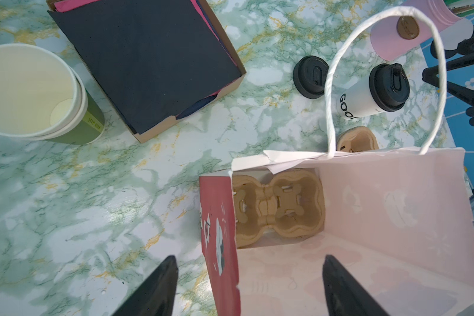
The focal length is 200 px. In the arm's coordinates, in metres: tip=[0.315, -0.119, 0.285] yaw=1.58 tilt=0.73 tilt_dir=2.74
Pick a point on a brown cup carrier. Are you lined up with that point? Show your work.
Brown cup carrier: at (279, 204)
Spot straight below the gripper: (228, 248)
Gap right in the image ≈ 0.142 m
Gap up in the image ≈ 0.014 m
Image right, in the arm's axes = (cos(yaw), sin(yaw)) = (cos(1.58), sin(1.58)) = (-0.009, 1.000)
Image up, in the arm's axes = (-sin(yaw), cos(yaw)) = (-1.000, -0.009)
Move = gap right × image right + gap up × image up = 0.142 × (-0.009, 1.000) + 0.014 × (-1.000, -0.009) = (-0.015, 0.142) m
Goal = tip + move = (0.315, -0.119) + (-0.015, 0.142) = (0.300, 0.023) m
Length of the move = √((-0.015)² + 0.142²) = 0.143 m
Lined up (within 0.02 m)? 0.143 ≥ 0.02, so no
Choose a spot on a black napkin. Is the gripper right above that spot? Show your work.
Black napkin: at (142, 59)
Spot straight below the gripper: (228, 248)
Gap right in the image ≈ -0.093 m
Gap up in the image ≈ 0.225 m
Image right, in the arm's axes = (cos(yaw), sin(yaw)) = (cos(1.58), sin(1.58)) = (-0.009, 1.000)
Image up, in the arm's axes = (-sin(yaw), cos(yaw)) = (-1.000, -0.009)
Move = gap right × image right + gap up × image up = -0.093 × (-0.009, 1.000) + 0.225 × (-1.000, -0.009) = (-0.224, -0.095) m
Goal = tip + move = (0.315, -0.119) + (-0.224, -0.095) = (0.091, -0.214) m
Length of the move = √((-0.224)² + (-0.095)²) = 0.243 m
Lined up (within 0.02 m)? 0.243 ≥ 0.02, so no
